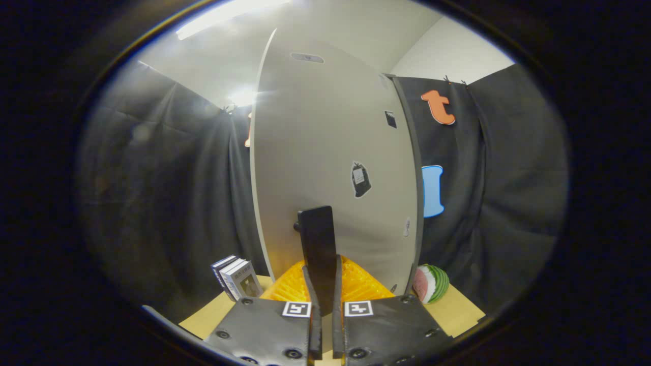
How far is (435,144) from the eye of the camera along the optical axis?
0.71 meters

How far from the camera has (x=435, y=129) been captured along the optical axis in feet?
2.29

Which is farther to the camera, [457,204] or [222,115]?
[222,115]

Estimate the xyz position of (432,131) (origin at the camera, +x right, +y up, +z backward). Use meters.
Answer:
(0.533, 0.346, -0.704)

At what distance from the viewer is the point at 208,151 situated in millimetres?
762

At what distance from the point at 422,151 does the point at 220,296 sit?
4.244ft

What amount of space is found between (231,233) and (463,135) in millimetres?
1464

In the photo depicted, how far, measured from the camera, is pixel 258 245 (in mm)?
837

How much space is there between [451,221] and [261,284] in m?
1.08

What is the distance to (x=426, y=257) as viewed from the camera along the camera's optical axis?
0.79m

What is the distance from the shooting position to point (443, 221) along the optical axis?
0.75 meters

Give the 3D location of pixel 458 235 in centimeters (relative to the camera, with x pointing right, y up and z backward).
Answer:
(75.5, -30.9, -72.8)

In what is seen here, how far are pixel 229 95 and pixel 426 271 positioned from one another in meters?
1.91

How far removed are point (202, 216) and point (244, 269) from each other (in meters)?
0.42

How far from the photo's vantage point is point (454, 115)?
0.65 m

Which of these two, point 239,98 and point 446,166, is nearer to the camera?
point 446,166

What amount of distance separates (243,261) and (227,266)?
83 millimetres

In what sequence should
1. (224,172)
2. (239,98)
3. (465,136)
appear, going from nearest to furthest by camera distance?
(465,136)
(224,172)
(239,98)

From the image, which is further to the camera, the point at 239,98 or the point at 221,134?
the point at 239,98

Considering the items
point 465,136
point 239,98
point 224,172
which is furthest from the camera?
point 239,98

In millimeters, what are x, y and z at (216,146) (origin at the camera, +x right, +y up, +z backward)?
(-689, 300, -813)

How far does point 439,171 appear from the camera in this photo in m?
0.72

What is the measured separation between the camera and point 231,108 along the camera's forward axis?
0.96 m
